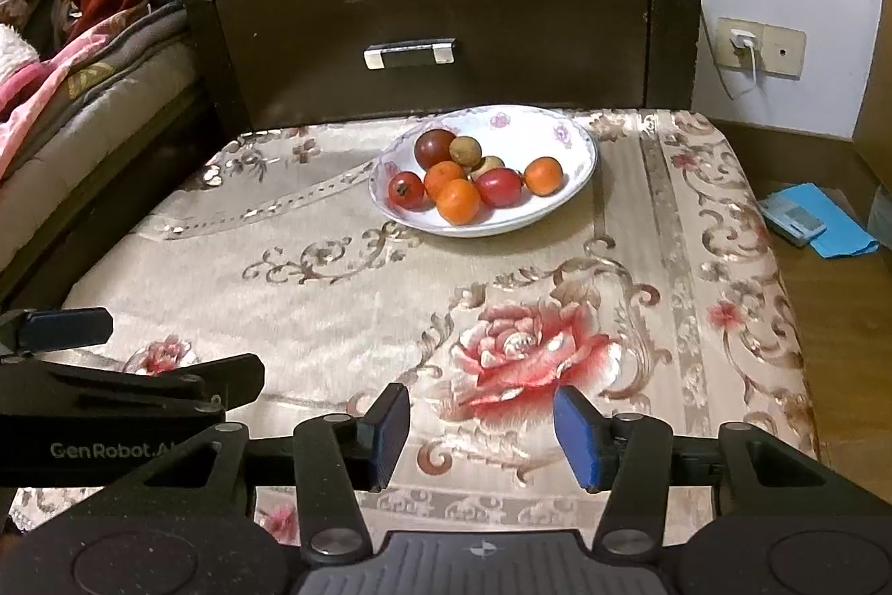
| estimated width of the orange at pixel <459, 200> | 3.1 centimeters |
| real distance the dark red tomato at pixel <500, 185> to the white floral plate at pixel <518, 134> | 9.5 centimeters |
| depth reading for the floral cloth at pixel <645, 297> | 29.9 centimeters |
